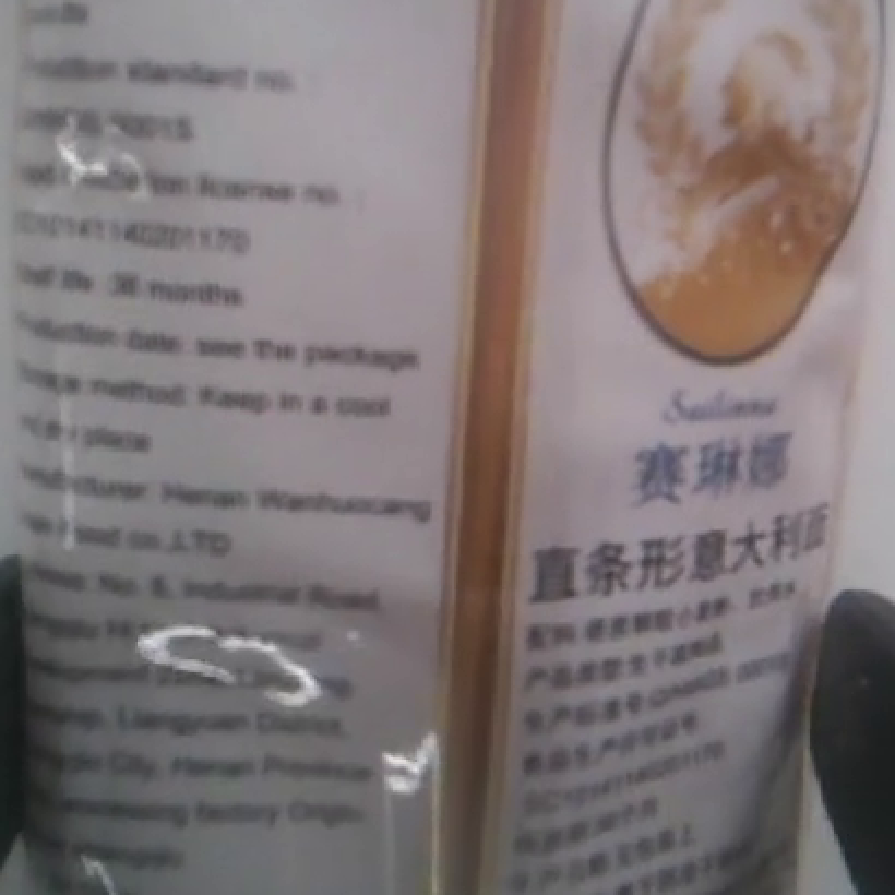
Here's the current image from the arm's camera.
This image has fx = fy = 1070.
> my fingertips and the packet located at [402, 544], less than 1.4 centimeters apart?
No
